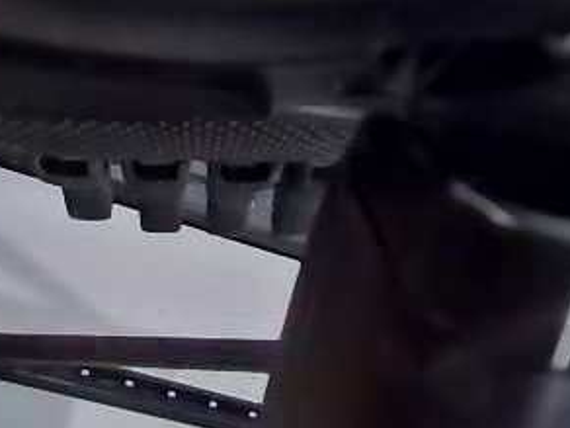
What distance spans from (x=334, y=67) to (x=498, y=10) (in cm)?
1.3

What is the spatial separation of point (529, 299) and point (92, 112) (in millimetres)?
42

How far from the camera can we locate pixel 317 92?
2.20 inches

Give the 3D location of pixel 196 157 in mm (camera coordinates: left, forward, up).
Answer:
(11, 72, 7)

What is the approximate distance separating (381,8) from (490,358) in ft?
0.10

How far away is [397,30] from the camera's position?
5.3 cm

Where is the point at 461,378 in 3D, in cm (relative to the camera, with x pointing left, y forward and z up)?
(-1.5, 5.0, -1.4)

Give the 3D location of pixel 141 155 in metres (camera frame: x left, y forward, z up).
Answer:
(0.017, 0.070, 0.007)

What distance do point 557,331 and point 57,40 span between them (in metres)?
0.05

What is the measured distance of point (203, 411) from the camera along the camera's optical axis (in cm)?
75.5

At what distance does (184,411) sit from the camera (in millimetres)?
741

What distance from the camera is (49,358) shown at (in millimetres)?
609

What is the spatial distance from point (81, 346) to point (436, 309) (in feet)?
1.98

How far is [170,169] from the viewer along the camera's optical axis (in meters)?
0.11

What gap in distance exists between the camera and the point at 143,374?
724 millimetres

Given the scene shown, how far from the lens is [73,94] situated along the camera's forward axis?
5.5 centimetres

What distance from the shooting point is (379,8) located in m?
0.05
